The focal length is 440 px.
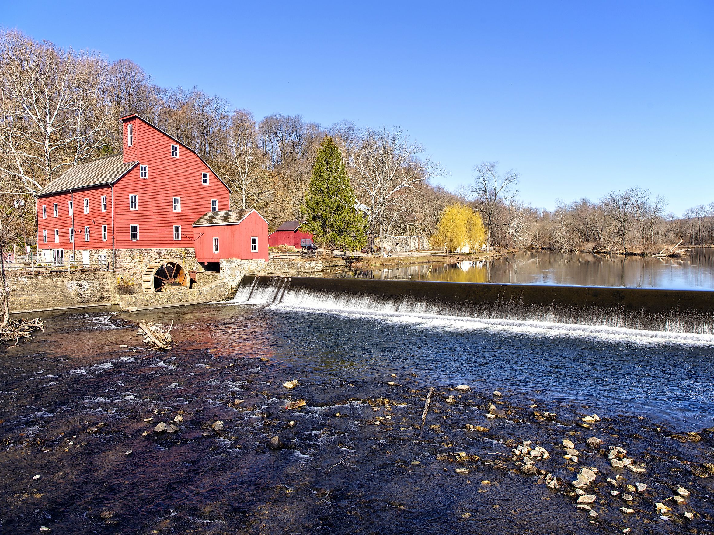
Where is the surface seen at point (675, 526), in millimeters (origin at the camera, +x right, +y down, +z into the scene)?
(4259, 3469, 6008)

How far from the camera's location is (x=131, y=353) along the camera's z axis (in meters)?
15.1

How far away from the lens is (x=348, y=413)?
9873 mm

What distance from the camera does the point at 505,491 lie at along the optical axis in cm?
689

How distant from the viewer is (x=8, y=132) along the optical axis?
34350 mm

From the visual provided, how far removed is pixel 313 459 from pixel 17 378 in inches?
391

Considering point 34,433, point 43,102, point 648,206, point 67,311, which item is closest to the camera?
point 34,433

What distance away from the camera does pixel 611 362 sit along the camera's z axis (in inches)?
527

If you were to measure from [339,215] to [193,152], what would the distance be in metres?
15.6

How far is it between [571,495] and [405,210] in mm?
60450

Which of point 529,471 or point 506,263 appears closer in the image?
point 529,471

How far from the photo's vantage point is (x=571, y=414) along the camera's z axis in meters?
9.67

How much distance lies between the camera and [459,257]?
2337 inches

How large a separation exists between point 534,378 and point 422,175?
42.3 m

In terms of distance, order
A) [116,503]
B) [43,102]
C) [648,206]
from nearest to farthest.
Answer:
[116,503] → [43,102] → [648,206]

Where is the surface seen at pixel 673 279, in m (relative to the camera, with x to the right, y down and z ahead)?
(22.89, 0.85, 32.47)

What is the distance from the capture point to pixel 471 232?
64.0m

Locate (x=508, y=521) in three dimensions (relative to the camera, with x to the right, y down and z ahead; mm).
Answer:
(2116, 3549, 6241)

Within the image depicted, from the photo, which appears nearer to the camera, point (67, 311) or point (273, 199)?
point (67, 311)

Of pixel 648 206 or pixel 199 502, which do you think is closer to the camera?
pixel 199 502

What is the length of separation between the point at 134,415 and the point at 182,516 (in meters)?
4.25

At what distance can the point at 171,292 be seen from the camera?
2522 centimetres

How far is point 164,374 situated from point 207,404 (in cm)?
304
